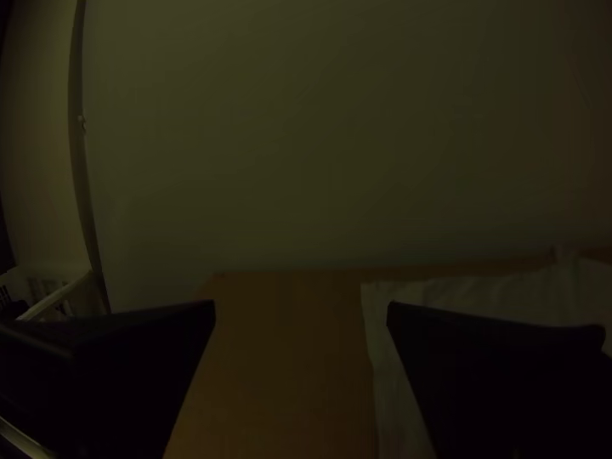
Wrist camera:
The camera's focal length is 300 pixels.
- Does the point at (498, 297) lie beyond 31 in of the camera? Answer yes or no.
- No
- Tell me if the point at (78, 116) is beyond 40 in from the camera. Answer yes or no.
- No
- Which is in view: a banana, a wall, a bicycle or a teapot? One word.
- Wall
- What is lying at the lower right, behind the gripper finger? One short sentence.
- It is a pale piece of cloth.
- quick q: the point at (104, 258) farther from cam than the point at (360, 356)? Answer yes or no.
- Yes
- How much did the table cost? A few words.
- Can't tell from the photo.
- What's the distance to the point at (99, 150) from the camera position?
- 22 in
